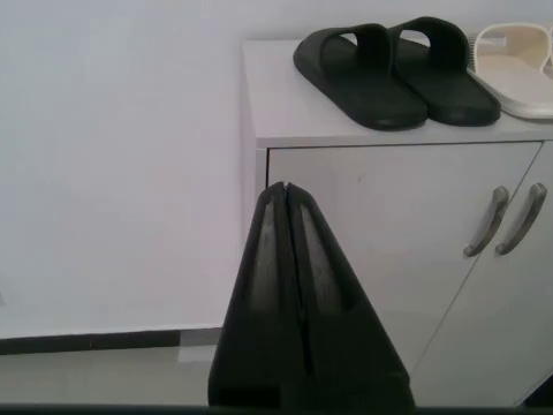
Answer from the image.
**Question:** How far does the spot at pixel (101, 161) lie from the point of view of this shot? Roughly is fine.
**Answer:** 46 cm.

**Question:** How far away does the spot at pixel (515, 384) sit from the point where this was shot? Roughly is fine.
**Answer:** 53 cm.

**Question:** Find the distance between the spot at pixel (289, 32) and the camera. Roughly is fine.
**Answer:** 41 cm.

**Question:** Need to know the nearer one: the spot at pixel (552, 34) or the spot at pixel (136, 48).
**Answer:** The spot at pixel (552, 34).

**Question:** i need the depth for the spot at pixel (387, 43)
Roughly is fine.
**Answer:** 30 cm.

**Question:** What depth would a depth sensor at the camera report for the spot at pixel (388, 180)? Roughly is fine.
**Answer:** 26 cm.

